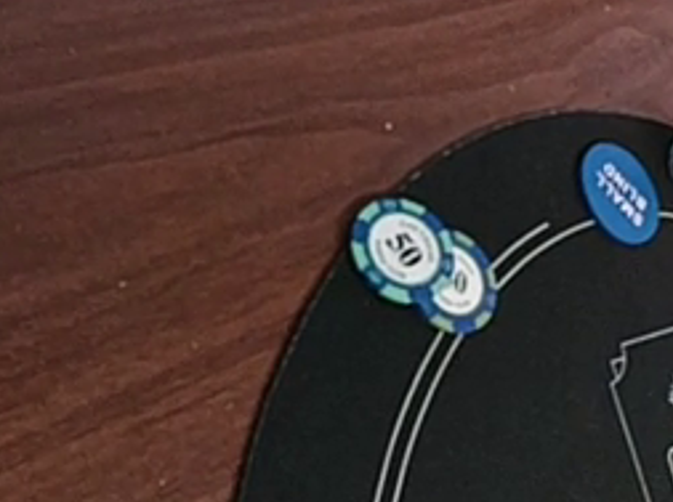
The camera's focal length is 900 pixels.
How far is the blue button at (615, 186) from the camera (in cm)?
41.0
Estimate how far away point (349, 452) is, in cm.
27.8
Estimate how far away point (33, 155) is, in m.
0.263
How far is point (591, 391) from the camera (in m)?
0.344
